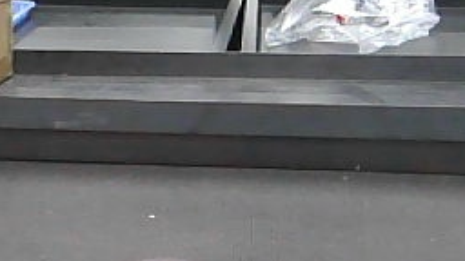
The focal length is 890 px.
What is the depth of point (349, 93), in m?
1.08
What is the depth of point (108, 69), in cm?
116.8
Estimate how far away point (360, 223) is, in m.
0.83
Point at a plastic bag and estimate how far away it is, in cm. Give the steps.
Position in the image: (340, 9)
Opposite edges: (286, 6), (438, 17)
Apparent size = sqrt((438 - 286)^2 + (17 - 6)^2) = 152 px
Actual size ≈ 27.1 cm
Distance = focal length * actual size / apparent size = 890 * 27.1 / 152 = 158.7 cm
